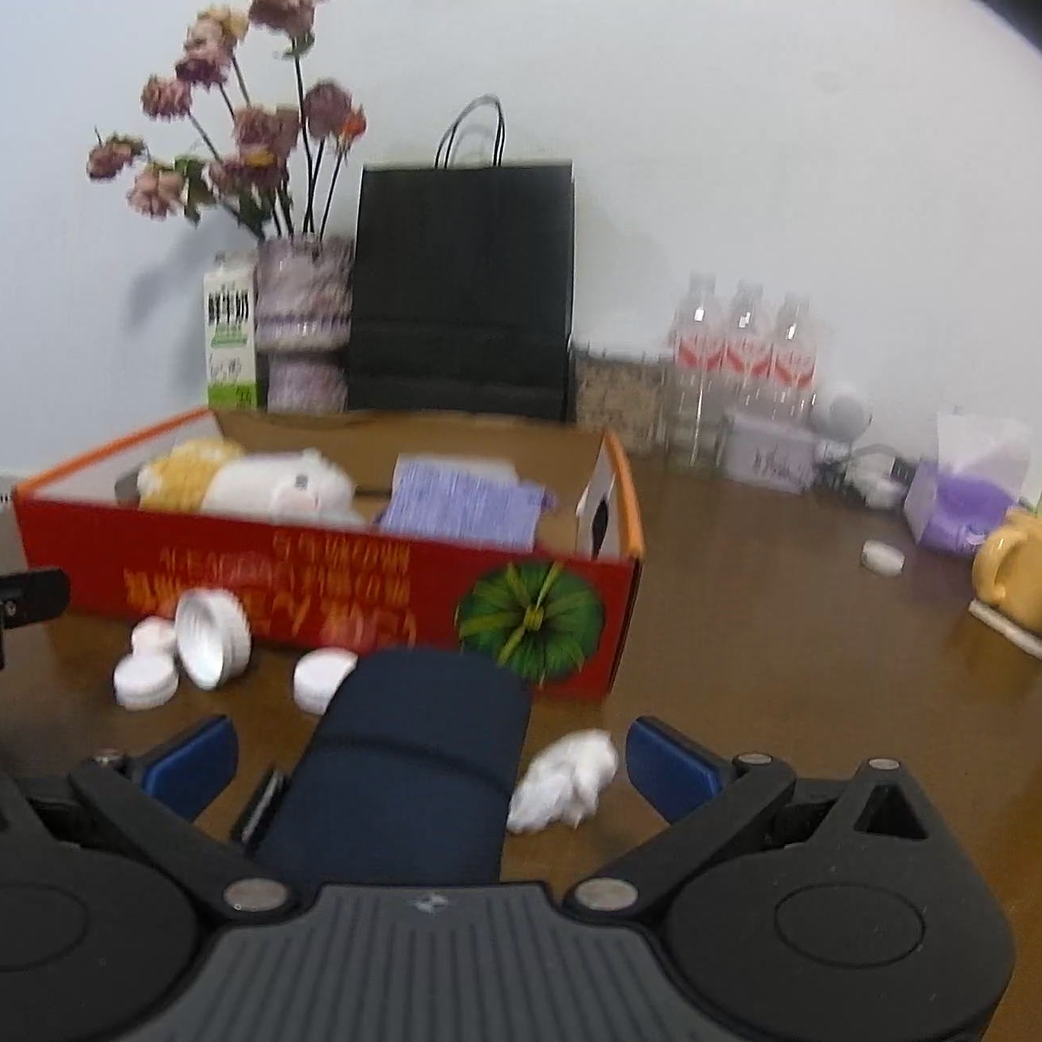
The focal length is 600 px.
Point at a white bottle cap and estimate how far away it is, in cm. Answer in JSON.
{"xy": [319, 674], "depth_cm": 24.9}
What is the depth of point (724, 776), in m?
0.09
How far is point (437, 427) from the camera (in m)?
0.44
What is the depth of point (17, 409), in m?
1.01
